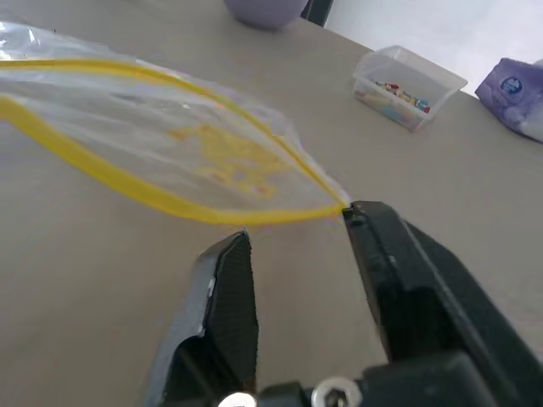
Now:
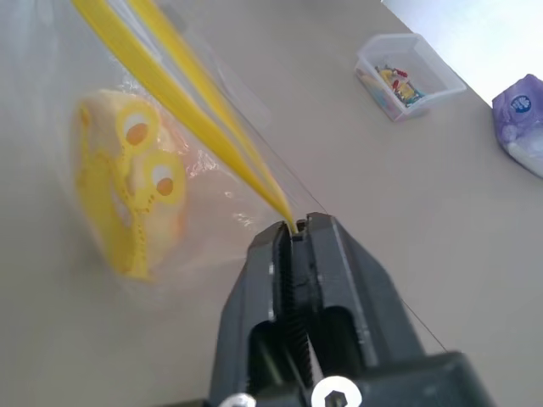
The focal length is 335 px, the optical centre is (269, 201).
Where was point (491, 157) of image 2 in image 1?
[510, 142]
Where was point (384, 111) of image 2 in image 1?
[400, 124]
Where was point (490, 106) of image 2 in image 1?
[476, 97]
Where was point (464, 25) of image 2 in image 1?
[408, 36]
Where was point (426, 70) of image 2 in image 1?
[417, 76]
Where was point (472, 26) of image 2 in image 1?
[416, 35]
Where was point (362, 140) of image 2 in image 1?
[402, 158]
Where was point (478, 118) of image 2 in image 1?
[474, 110]
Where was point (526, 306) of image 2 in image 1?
out of view
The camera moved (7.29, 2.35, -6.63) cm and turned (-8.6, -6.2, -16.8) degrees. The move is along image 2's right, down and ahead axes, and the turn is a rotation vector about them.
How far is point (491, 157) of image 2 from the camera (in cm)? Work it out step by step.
In image 1: (510, 142)
Lens distortion: small
Corrected for the turn = (510, 142) rotated by (8.6, 6.2, 16.8) degrees = (592, 169)
Disparity in x = 592 - 491 = 101 px
Pixels from centre = 592 - 269 = 323 px
Depth = (focal length * move right - pixels from centre * move ahead) / disparity = (335 * 7.29 - 323 * (-6.63)) / 101 = (2442.15 - (-2141.49)) / 101 = 4583.64 / 101 = 45.4 cm
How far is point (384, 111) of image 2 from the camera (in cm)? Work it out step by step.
In image 1: (400, 124)
Lens distortion: small
Corrected for the turn = (400, 124) rotated by (8.6, 6.2, 16.8) degrees = (476, 115)
Disparity in x = 476 - 384 = 92 px
Pixels from centre = 476 - 269 = 207 px
Depth = (focal length * move right - pixels from centre * move ahead) / disparity = (335 * 7.29 - 207 * (-6.63)) / 92 = (2442.15 - (-1372.41)) / 92 = 3814.56 / 92 = 41.5 cm
